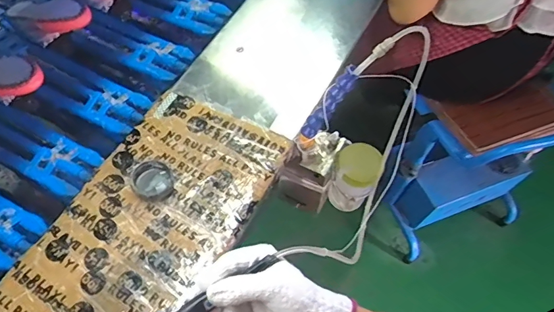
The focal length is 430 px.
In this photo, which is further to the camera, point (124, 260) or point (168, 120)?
point (168, 120)

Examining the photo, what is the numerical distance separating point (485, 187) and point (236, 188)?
33.86 inches

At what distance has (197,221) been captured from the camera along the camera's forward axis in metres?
0.610

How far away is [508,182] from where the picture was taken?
1281 mm

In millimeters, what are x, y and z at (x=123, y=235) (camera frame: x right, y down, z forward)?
(-220, 113, 590)

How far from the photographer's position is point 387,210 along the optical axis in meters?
1.404

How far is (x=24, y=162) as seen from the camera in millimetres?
686

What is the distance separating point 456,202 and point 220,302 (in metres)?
1.017

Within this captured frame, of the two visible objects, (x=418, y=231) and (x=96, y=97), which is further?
(x=418, y=231)

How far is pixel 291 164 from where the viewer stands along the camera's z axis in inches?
30.06

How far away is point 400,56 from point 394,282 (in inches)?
27.13

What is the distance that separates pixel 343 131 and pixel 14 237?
54.6 cm

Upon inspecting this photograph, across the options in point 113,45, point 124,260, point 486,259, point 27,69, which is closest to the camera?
point 124,260

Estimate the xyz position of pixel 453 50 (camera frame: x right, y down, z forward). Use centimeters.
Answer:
(36.5, -22.0, 96.9)

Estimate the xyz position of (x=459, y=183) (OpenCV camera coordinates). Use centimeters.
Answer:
(48.8, 7.9, 122.3)

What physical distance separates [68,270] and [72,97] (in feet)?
1.118

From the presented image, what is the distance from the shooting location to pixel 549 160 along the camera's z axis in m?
1.284

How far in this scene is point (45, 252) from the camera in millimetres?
565

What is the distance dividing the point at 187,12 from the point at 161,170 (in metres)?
0.405

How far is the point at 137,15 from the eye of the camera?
0.885 m

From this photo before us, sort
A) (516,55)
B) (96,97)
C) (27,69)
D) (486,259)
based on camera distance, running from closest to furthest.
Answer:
1. (27,69)
2. (96,97)
3. (516,55)
4. (486,259)

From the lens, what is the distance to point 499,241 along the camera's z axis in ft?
4.742

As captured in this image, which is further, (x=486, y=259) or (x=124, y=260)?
(x=486, y=259)
